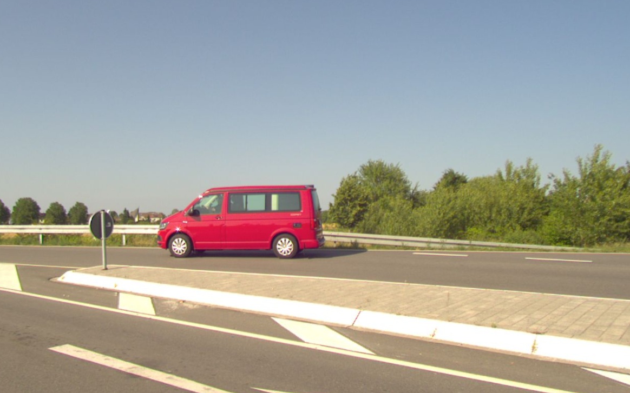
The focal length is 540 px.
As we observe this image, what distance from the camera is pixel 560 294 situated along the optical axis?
941cm

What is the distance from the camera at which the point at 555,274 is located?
39.2 ft

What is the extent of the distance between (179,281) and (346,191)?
84.1ft

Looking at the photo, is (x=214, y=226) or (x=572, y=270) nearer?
(x=572, y=270)

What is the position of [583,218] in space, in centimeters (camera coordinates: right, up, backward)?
(1460, -120, -3186)

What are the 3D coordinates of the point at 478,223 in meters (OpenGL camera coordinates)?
(10.26, -1.67, -36.01)

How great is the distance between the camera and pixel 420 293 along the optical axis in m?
8.30

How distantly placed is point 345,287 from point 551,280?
4.56 meters

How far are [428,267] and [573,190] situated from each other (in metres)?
21.7

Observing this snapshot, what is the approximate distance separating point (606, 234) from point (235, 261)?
2398cm

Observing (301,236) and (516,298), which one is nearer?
(516,298)

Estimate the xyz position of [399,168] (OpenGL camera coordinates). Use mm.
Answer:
(10607, 3514, -71300)

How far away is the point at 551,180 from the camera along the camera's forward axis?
3940 cm

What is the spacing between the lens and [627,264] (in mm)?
14033

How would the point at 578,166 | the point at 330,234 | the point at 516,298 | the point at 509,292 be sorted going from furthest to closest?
the point at 578,166, the point at 330,234, the point at 509,292, the point at 516,298

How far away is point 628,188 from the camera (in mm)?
35584

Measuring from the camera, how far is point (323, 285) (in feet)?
29.5

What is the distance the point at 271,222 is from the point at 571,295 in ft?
25.7

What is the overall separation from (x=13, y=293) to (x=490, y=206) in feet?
102

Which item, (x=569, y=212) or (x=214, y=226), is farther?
(x=569, y=212)

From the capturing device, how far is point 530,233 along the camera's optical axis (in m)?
32.7

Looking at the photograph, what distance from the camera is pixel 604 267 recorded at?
43.7 feet

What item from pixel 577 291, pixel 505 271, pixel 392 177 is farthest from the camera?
pixel 392 177
